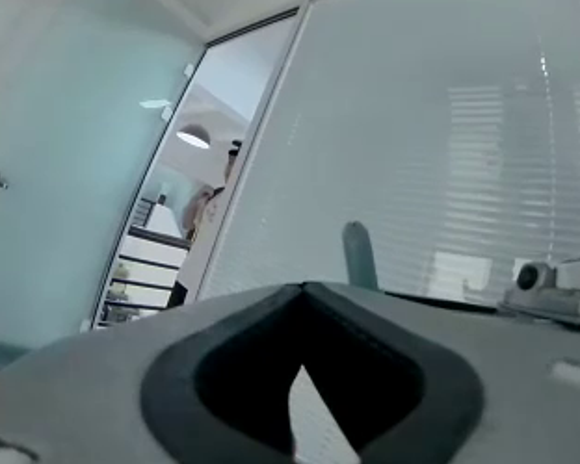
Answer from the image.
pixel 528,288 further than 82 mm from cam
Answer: yep
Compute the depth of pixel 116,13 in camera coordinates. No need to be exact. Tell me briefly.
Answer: Roughly 1209 mm.
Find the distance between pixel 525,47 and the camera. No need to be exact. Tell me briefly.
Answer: I'd say 497 mm.
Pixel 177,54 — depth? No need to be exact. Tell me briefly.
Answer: Pixel 177,54 sits about 1597 mm away.
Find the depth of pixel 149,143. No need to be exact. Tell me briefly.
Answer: Its depth is about 1661 mm.
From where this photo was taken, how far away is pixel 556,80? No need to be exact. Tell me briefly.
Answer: Its depth is about 451 mm.
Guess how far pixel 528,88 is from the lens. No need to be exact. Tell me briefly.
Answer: About 496 mm from the camera.
